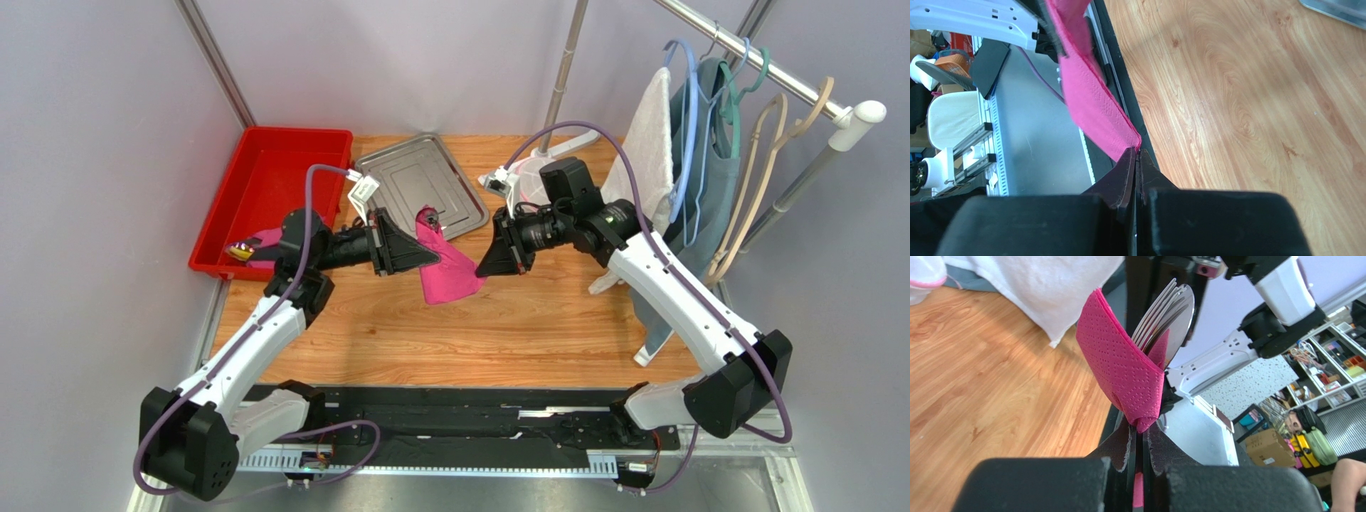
[request] Depth to the utensils at [1166, 315], please. Measure in mm. Just the number.
[reply] 114
[request] Depth to the point at [1094, 285], please. Measure in mm. Just the number.
[reply] 445
[request] Depth to the point at [938, 462], please. Measure in mm. Just the number.
[reply] 301
[request] Depth to the point at [1011, 460], please. Measure in mm. Just the number.
[reply] 33
[request] Depth to the point at [1219, 307], please. Measure in mm. Just the number.
[reply] 740
[request] Depth to the point at [1083, 401], please. Measure in mm. Just the number.
[reply] 538
[request] Depth order question: does the point at [1187, 386] come after the point at [1309, 433] going away from the camera?
[reply] no
